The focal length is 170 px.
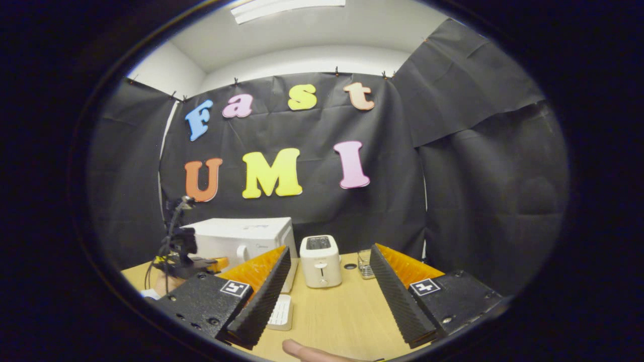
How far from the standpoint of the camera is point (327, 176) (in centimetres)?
89.9

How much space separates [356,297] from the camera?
37.4 cm

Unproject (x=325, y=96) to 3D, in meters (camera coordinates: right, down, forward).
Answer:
(0.014, -0.689, 0.963)

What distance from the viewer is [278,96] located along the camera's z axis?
0.95m

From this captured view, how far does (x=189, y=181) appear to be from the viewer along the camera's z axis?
82.9 cm

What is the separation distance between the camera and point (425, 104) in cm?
67.9

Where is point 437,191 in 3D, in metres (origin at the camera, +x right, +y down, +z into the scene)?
(0.601, 0.045, 0.696)

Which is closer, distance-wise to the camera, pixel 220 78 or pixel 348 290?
pixel 348 290

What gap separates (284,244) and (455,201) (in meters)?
0.77

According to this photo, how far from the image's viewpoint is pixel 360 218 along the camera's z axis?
0.87 m

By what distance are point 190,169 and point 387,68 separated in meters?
1.85

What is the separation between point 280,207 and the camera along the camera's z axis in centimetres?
87.6

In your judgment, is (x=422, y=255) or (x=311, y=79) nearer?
(x=422, y=255)

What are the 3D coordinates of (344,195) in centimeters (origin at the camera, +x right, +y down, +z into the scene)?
(11.9, 6.9, 88.4)

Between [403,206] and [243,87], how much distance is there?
4.892 feet

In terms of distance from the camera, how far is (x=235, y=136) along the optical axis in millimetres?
909

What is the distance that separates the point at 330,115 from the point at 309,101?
0.19 metres

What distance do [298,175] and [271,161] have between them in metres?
0.19

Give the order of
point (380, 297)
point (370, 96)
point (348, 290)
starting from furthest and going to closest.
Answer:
point (370, 96) > point (348, 290) > point (380, 297)

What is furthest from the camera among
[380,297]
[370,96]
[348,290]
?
[370,96]

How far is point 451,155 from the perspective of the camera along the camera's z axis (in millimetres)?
577

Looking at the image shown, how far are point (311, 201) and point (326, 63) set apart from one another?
1343mm

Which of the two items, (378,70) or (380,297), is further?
(378,70)
